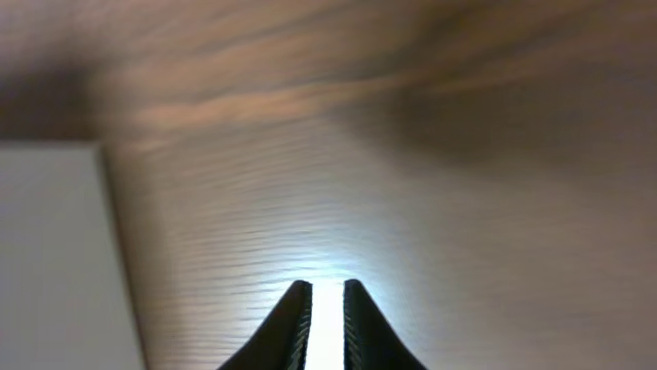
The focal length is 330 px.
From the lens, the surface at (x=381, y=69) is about 16.7 cm away.
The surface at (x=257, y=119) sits 18.3 cm from the camera.
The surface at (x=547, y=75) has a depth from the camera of 15.2 cm.
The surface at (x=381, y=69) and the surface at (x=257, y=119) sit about 7.1 cm from each other.
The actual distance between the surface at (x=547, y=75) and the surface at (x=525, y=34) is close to 2.2 cm.
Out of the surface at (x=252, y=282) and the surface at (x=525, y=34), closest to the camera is the surface at (x=525, y=34).
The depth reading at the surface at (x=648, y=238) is 15.0 cm.
